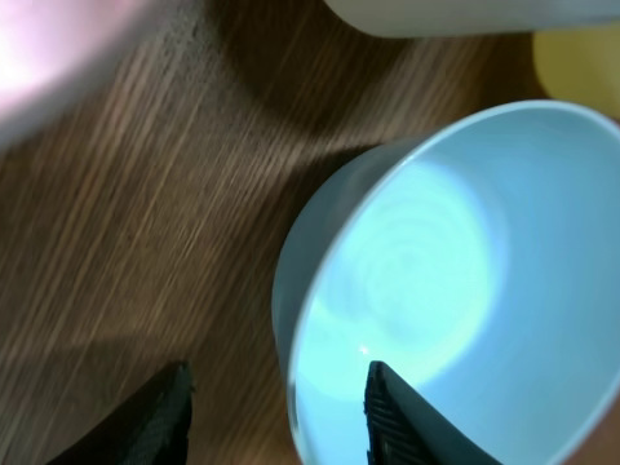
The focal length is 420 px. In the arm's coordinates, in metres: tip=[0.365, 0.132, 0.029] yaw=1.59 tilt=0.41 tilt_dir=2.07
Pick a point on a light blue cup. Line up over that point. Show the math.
Light blue cup: at (470, 265)
Spot straight below the gripper: (229, 306)
Offset right in the image ≈ 0.095 m
Offset up in the image ≈ 0.003 m
Image right, in the arm's axes = (cos(yaw), sin(yaw)) = (cos(1.59), sin(1.59)) = (-0.019, 1.000)
Image up, in the arm's axes = (-sin(yaw), cos(yaw)) = (-1.000, -0.019)
Move = offset right * image right + offset up * image up = 0.095 * (-0.019, 1.000) + 0.003 * (-1.000, -0.019) = (-0.005, 0.095) m
Goal = tip + move = (0.365, 0.132) + (-0.005, 0.095) = (0.360, 0.227) m
Distance to move = sqrt((-0.005)^2 + 0.095^2) = 0.095 m
Lined up to begin with (within 0.02 m)? 0.095 >= 0.02, so no
